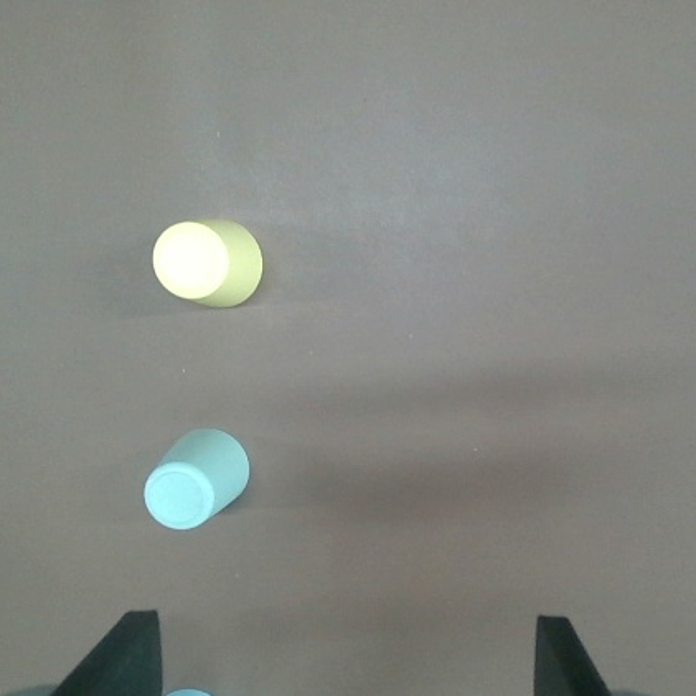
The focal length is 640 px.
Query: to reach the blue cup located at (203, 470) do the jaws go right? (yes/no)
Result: no
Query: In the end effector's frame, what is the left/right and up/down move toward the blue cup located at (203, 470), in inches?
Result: 5.5 to the left, then 1.5 down
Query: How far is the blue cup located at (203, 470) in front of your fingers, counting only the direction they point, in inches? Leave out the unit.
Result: 13.7
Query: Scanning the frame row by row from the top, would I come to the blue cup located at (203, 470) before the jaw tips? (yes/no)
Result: yes
